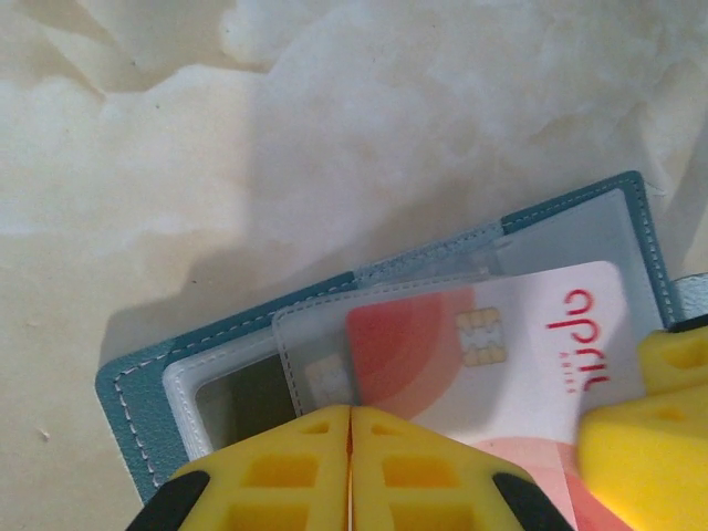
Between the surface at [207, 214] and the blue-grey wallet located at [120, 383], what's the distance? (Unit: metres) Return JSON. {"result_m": 0.038}
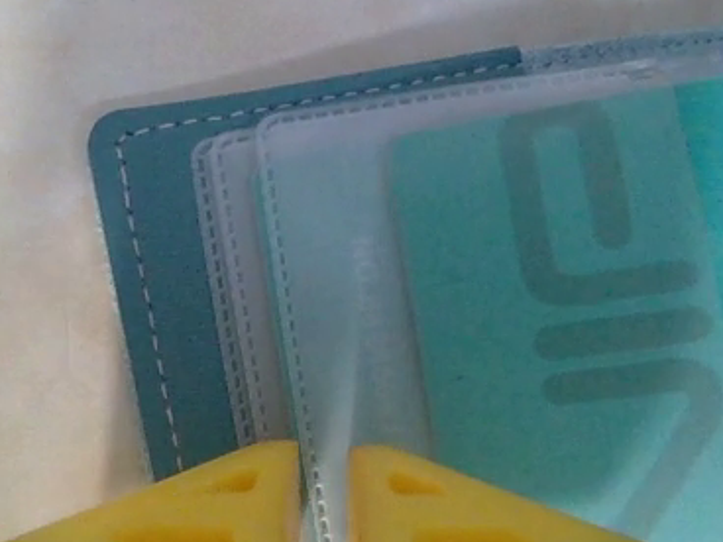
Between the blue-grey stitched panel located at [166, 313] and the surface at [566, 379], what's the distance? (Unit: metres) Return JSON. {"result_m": 0.050}
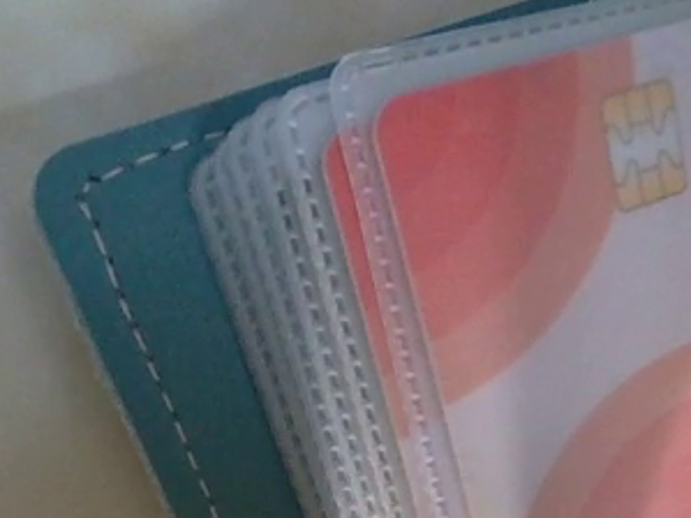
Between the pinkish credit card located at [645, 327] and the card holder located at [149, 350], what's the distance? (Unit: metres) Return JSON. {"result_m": 0.048}
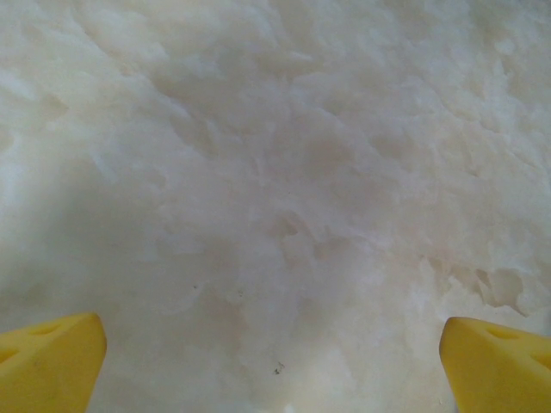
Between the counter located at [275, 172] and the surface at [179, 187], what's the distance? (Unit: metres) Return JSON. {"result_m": 0.051}
